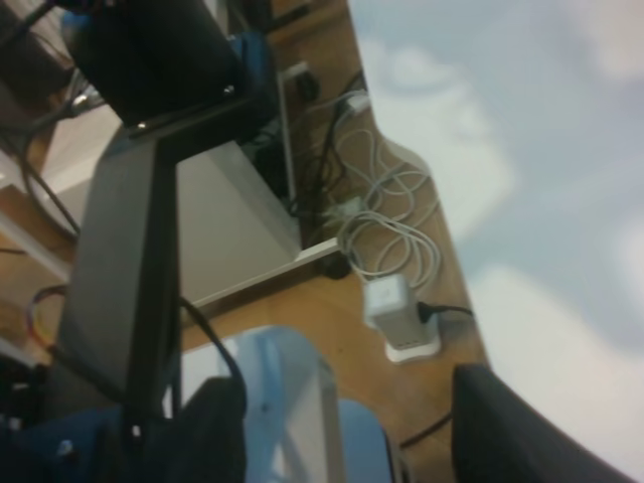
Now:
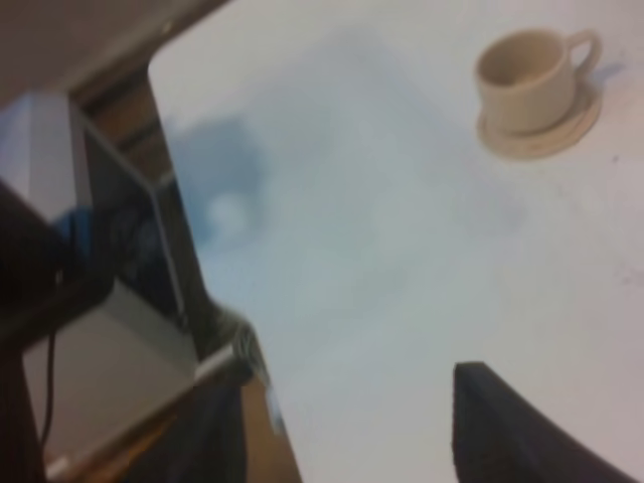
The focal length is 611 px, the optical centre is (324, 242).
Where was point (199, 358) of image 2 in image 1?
[302, 246]
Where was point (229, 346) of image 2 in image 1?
[334, 239]
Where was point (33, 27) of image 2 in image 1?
out of view
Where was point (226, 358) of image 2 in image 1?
[329, 248]
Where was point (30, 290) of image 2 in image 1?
[199, 96]
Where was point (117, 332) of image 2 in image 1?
[234, 199]
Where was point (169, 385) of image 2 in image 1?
[270, 264]
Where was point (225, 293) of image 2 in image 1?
[401, 130]
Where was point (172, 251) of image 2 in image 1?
[291, 139]
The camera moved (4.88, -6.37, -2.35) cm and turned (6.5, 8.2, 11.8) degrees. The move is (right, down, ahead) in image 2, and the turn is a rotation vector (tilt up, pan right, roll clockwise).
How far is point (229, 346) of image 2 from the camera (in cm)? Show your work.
Match in image 1: (334, 239)
Lens distortion: small
Corrected for the turn = (334, 239) rotated by (-6.5, -8.2, -11.8) degrees = (253, 316)
Shift in y = 316 − 346 = -30 px
Pixels from centre = 316 − 242 = 74 px
Depth = (focal length × move down − pixels from centre × move ahead) ÷ shift = (611 × (-6.37) − 74 × (-2.35)) ÷ (-30) = (-3892.07 − (-173.9)) ÷ (-30) = -3718.17 ÷ (-30) = 123.9 cm
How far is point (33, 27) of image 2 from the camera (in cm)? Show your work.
Match in image 1: out of view, so can't triangulate
Depth by eye ≈ 226.6 cm
